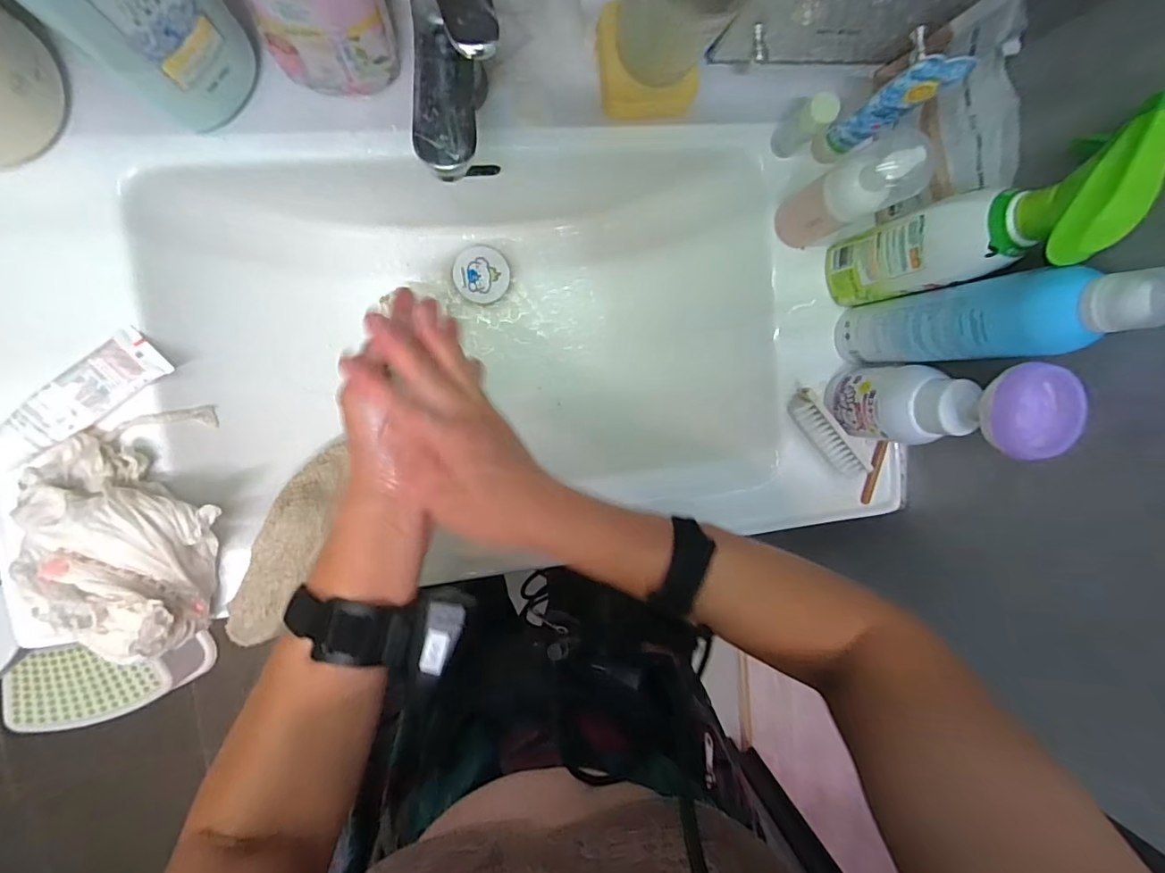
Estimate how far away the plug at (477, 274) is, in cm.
59.9
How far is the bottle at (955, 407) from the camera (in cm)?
43.2
